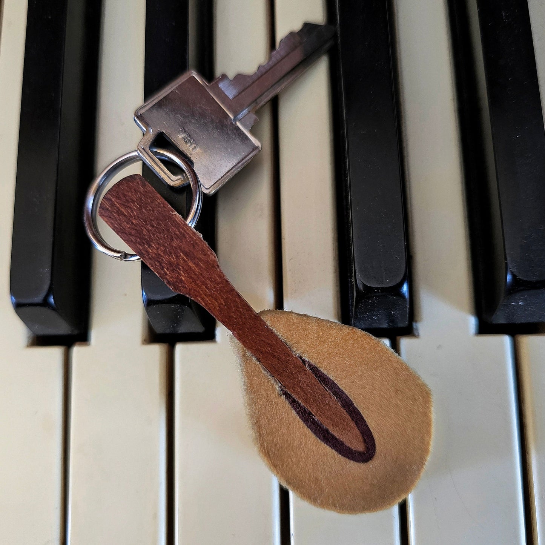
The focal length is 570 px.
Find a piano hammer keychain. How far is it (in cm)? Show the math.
Position in the image: (284, 357)
Endpoints: (160, 92), (378, 507)
Size in pixels = √((378 − 160)² + (507 − 92)²) = 469 px
Real size ≈ 9.3 cm
Depth = focal length × real size ÷ size in pixels = 570 × 9.3 ÷ 469 = 11.3 cm
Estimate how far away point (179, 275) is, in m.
0.11
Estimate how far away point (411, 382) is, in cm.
11.3
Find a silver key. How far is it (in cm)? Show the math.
Position in the image: (223, 111)
Endpoints: (148, 165), (332, 29)
Size in pixels = √((332 − 148)² + (165 − 29)²) = 229 px
Real size ≈ 4.9 cm
Depth = focal length × real size ÷ size in pixels = 570 × 4.9 ÷ 229 = 12.2 cm
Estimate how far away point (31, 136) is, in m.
0.12
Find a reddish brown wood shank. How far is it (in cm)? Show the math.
Position in the image: (231, 312)
Endpoints: (111, 187), (371, 458)
Size in pixels = √((371 − 111)² + (458 − 187)²) = 376 px
Real size ≈ 7.2 cm
Depth = focal length × real size ÷ size in pixels = 570 × 7.2 ÷ 376 = 10.9 cm
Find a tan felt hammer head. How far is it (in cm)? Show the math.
Position in the image: (370, 395)
Endpoints: (262, 312), (402, 497)
Size in pixels = √((402 − 262)² + (497 − 312)²) = 232 px
Real size ≈ 4.6 cm
Depth = focal length × real size ÷ size in pixels = 570 × 4.6 ÷ 232 = 11.3 cm
